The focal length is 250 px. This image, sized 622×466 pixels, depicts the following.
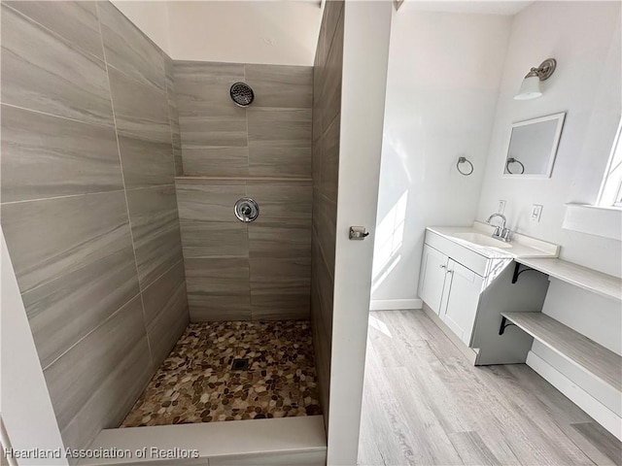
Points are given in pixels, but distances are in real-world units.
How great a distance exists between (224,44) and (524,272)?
110 inches

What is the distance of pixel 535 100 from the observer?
192 centimetres

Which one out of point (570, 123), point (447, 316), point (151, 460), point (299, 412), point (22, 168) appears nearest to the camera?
point (22, 168)

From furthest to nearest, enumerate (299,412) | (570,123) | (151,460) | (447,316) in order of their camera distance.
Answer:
(447,316) → (570,123) → (299,412) → (151,460)

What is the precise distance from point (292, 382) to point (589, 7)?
9.83 ft

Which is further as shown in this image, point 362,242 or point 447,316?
point 447,316

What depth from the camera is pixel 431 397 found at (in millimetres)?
1653

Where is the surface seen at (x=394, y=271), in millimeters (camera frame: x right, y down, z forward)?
(868, 401, 2590)

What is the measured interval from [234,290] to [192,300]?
1.14 ft

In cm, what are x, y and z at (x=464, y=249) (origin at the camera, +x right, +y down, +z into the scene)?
(122, 14, 197)

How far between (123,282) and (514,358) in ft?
9.05

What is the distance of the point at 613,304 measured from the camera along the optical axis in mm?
1458

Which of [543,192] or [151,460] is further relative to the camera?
[543,192]

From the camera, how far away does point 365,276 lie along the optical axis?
3.08ft

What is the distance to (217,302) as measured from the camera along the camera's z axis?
2.07 m

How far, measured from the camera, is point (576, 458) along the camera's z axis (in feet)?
4.28

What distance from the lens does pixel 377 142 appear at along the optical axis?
0.85 meters

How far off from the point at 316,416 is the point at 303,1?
274 cm

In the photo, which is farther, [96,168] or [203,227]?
[203,227]

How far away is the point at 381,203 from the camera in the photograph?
240 centimetres

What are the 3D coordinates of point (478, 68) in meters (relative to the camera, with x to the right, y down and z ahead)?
(1.49, -1.47, 2.21)

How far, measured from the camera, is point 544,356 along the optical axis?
6.00 ft

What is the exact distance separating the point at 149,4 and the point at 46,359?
197cm
